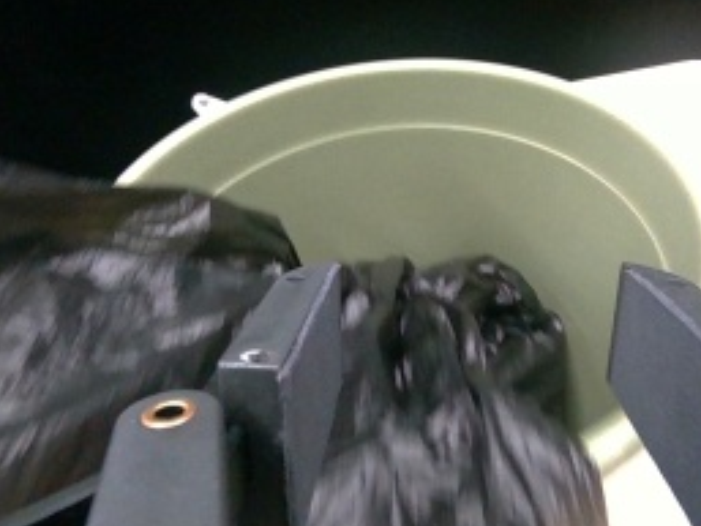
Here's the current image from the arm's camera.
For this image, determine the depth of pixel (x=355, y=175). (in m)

0.302

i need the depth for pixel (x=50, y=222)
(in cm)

16.9

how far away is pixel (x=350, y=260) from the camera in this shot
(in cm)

32.1

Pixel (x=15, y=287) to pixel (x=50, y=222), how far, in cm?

2.1

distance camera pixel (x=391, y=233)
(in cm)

31.8

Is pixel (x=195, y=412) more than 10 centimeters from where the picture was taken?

no

